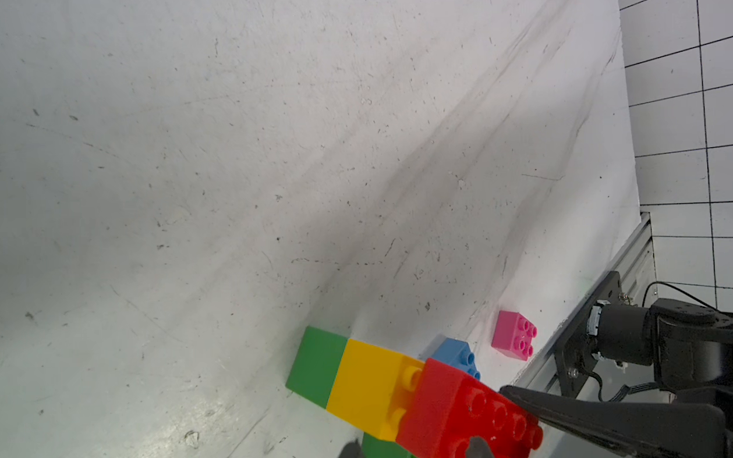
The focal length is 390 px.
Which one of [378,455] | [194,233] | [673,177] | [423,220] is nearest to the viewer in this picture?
[194,233]

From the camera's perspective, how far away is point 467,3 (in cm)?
31.6

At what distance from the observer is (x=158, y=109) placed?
0.573 feet

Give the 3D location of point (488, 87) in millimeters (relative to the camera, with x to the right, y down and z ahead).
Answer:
(108, -115, 334)

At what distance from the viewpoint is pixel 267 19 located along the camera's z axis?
0.678ft

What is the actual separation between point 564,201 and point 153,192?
1.329 feet

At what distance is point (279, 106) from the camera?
210 mm

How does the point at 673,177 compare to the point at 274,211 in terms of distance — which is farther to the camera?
the point at 673,177

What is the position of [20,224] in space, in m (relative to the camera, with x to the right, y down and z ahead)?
(-0.119, -0.001, 0.147)

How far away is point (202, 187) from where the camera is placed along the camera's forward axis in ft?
0.608

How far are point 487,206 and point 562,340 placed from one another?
0.190m

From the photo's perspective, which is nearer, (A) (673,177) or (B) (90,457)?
(B) (90,457)

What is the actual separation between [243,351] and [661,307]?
0.422 m

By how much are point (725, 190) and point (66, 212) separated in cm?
74.3

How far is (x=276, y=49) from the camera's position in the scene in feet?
0.687

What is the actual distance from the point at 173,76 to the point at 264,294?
101mm

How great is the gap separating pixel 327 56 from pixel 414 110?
0.074 meters

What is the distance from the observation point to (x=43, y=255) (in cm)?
15.1

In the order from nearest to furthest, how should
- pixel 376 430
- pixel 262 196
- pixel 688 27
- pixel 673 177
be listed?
pixel 376 430 < pixel 262 196 < pixel 688 27 < pixel 673 177

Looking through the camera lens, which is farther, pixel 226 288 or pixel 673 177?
pixel 673 177

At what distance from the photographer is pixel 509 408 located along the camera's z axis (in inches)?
6.07

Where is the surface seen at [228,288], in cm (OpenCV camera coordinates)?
(-6.4, 2.7, 19.2)

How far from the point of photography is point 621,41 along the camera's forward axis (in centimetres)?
56.9
